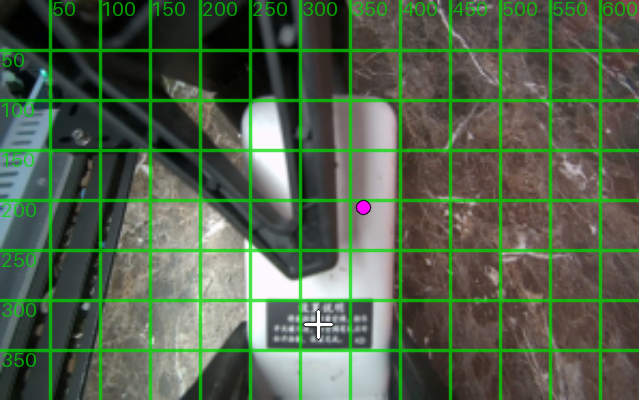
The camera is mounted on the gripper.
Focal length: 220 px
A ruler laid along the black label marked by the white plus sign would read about 1.4 inches.
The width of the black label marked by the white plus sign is 0.6 inches.
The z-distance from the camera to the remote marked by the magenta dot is 2.9 inches.
